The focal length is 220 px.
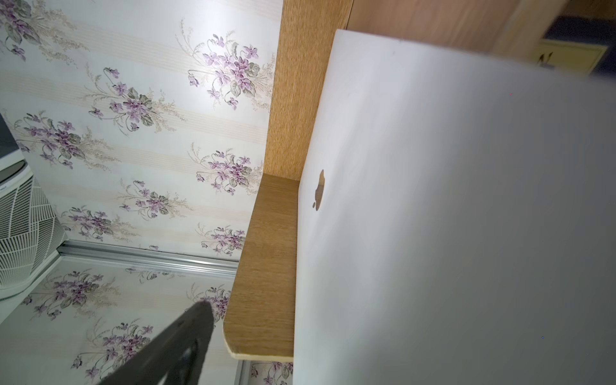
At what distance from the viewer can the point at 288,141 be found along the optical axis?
1.072ft

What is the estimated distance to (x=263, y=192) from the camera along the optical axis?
0.32m

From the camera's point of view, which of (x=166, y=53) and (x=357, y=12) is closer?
(x=357, y=12)

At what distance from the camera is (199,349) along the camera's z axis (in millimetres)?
87

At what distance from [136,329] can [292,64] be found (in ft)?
2.28

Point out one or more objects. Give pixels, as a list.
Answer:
- laptop lid (449, 199)

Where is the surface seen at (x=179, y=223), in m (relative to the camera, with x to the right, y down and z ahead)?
(-0.378, 0.087, 0.629)

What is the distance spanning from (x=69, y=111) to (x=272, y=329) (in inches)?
23.08

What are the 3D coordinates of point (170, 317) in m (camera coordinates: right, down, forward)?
(-0.376, 0.318, 0.584)

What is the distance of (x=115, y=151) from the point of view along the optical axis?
49.3 cm

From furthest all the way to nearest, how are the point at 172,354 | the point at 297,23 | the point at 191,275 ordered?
the point at 191,275 → the point at 297,23 → the point at 172,354

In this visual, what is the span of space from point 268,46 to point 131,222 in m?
0.59

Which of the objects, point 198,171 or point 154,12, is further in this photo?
point 198,171

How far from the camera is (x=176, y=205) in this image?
591mm

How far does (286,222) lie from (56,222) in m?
0.76

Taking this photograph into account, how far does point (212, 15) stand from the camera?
0.36 m

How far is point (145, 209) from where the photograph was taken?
594mm

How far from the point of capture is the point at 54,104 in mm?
430
